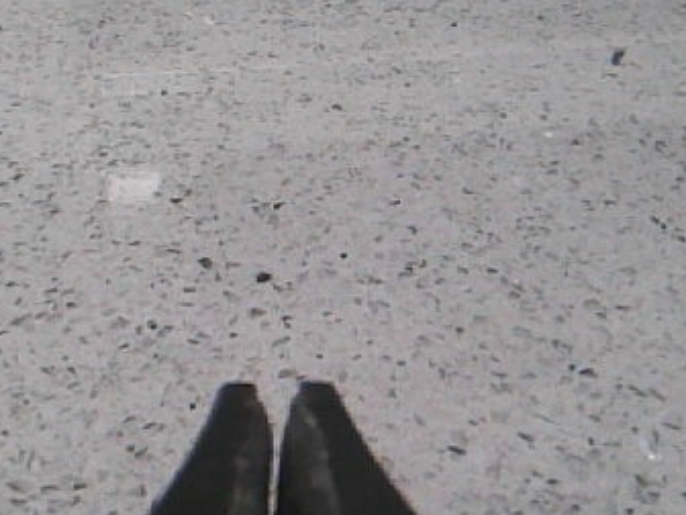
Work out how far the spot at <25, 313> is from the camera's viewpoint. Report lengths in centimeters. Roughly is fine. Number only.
19
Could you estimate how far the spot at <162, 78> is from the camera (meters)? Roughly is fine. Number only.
0.26
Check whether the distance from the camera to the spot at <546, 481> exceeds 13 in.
No
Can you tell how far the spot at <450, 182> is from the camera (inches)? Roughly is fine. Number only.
9
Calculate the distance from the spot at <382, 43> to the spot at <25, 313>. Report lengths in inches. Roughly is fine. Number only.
5
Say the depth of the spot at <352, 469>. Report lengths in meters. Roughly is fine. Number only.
0.09
